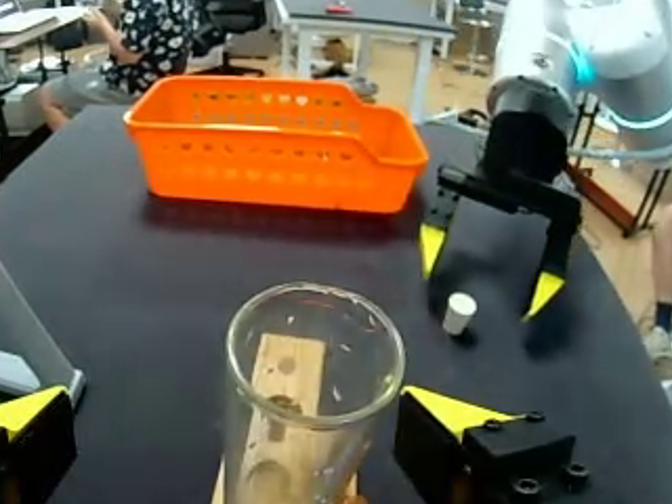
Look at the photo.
Operator: Distance of point (578, 364) from the lens? Tell me briefly.
Robot: Estimated at 326 mm.
Operator: Tell me the distance between the camera and point (463, 353). Tell me briefly.
Robot: Approximately 324 mm.
Operator: Determine whether point (492, 307) is located at a distance greater than 100 mm from the camera. (yes/no)
Robot: yes
Operator: For the log: distance between point (492, 307) and point (565, 106)? Tell me briefly.
Robot: Straight line: 177 mm.
